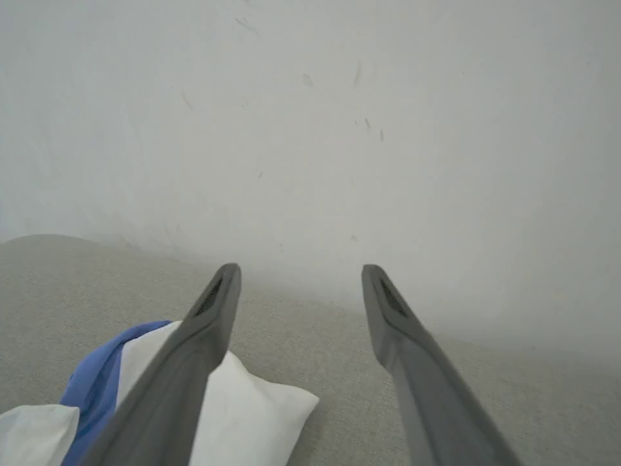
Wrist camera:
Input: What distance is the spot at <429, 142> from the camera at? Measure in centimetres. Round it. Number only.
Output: 37
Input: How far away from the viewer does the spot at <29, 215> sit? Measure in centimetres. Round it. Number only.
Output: 81
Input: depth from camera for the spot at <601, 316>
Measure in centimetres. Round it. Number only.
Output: 40
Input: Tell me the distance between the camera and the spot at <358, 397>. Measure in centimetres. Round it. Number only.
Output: 29
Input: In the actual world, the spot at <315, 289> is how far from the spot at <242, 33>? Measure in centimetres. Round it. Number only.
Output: 40
